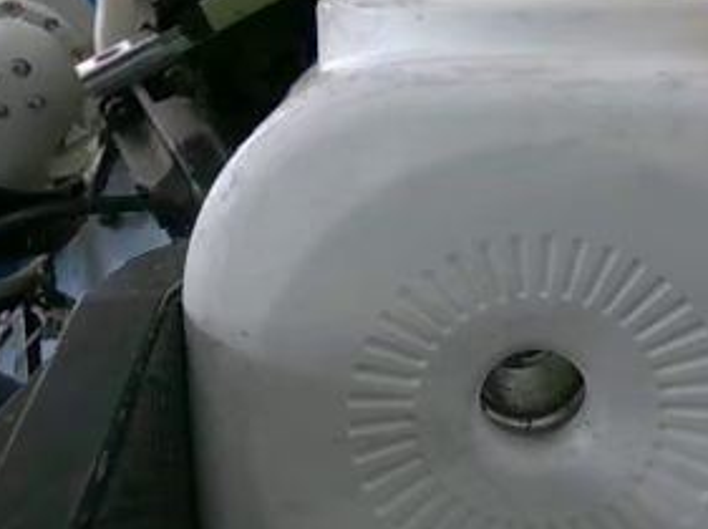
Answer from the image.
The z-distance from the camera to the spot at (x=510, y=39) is 3 inches.
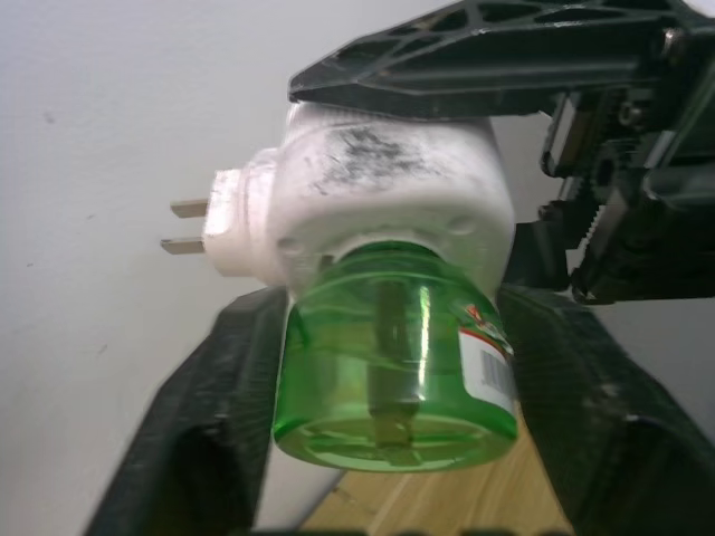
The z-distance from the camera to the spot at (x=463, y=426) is 3 inches.
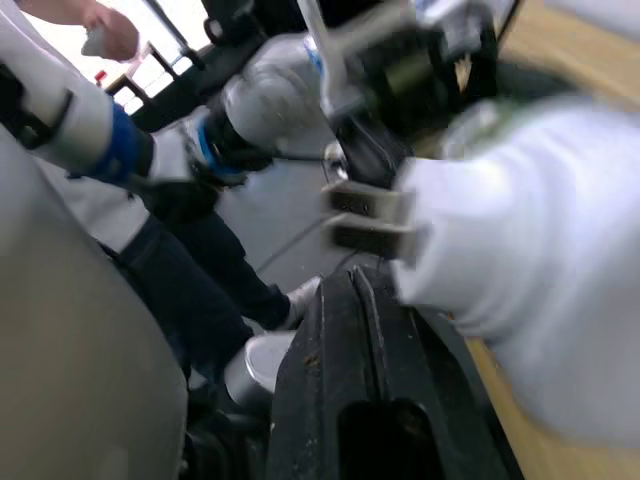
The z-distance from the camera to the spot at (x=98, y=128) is 11 inches.
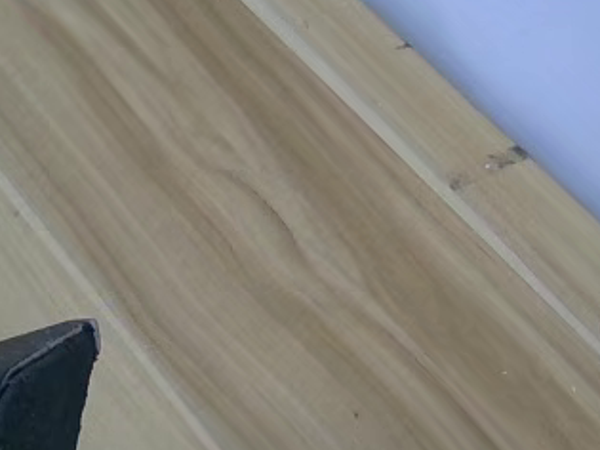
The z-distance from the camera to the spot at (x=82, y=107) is 11 inches.
